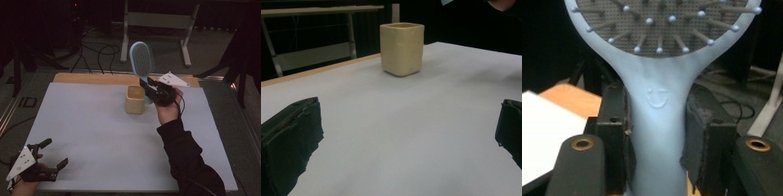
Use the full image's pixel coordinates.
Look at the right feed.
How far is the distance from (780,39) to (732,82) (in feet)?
1.390

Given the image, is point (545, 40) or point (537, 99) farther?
point (545, 40)

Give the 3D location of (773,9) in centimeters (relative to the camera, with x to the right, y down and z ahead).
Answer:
(73.7, -54.5, 164.6)

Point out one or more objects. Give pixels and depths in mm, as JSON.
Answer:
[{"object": "brush", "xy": [661, 54], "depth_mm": 77}]

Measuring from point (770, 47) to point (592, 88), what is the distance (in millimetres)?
1192

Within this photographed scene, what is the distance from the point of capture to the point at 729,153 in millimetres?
73

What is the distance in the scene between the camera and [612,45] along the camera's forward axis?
0.077 meters

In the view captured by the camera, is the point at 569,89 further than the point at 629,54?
Yes

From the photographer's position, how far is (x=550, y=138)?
17.00 inches

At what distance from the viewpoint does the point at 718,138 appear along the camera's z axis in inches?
2.83

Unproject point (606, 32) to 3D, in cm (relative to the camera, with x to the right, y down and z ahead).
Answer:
(-1.4, -1.9, 7.7)

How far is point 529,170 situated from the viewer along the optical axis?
371 mm

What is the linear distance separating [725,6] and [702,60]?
0.055 ft

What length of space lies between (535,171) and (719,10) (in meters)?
0.374

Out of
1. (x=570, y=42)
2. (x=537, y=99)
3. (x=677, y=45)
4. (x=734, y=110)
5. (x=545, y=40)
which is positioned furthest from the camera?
(x=734, y=110)

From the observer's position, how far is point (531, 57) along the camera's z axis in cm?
124.0

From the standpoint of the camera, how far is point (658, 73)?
0.257ft

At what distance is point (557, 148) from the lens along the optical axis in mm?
412
